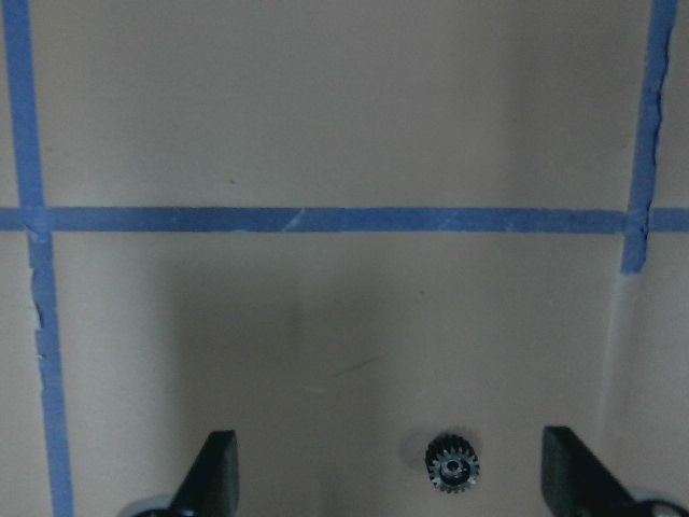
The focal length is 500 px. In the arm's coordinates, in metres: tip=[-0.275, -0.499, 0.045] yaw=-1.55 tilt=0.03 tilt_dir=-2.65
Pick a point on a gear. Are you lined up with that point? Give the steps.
Gear: pixel (454, 463)
Going straight down, the gripper lands at: (375, 378)
Offset right in the image: about 0.033 m
Offset up in the image: about -0.038 m
Image right, in the arm's axes = (cos(yaw), sin(yaw)) = (cos(-1.55), sin(-1.55)) = (0.021, -1.000)
Image up, in the arm's axes = (-sin(yaw), cos(yaw)) = (1.000, 0.021)
Move = offset right * image right + offset up * image up = 0.033 * (0.021, -1.000) + (-0.038) * (1.000, 0.021) = (-0.037, -0.034) m
Target = tip + move = (-0.275, -0.499) + (-0.037, -0.034) = (-0.312, -0.533) m
Length of the move = sqrt((-0.037)^2 + (-0.034)^2) = 0.050 m
Lined up (within 0.02 m)? 0.050 >= 0.02, so no
